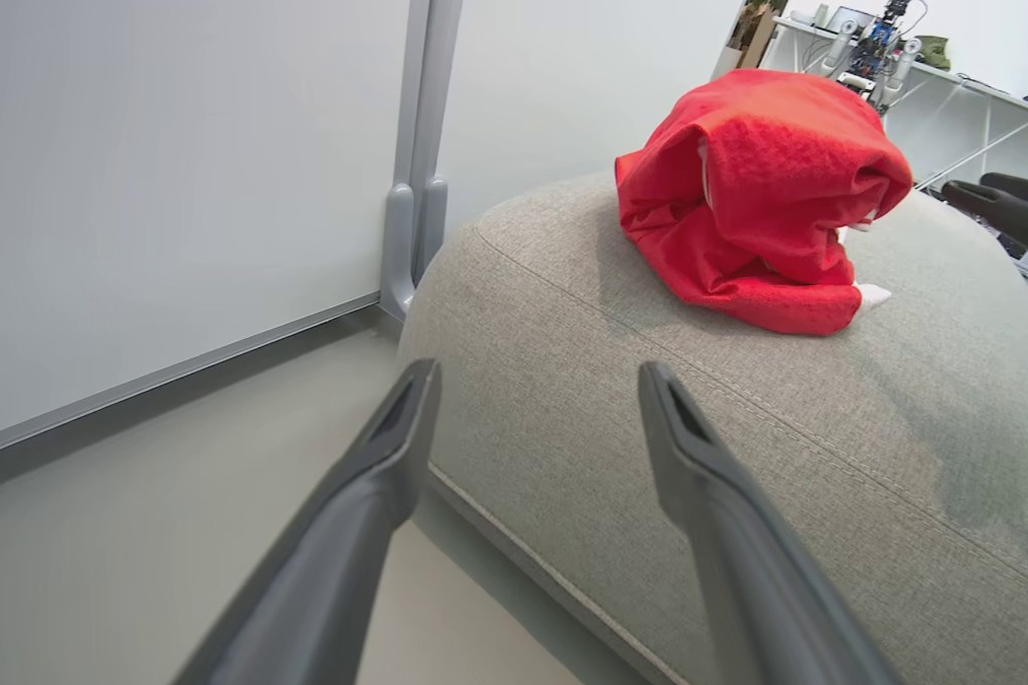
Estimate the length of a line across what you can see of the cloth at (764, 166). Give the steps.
Actual size ≈ 14.8 cm
Edge pixels: (728, 312), (788, 73)
Apparent size = sqrt((788 - 728)^2 + (312 - 73)^2) = 246 px
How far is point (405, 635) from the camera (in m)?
0.44
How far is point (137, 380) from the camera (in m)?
0.49
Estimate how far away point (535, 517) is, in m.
0.39
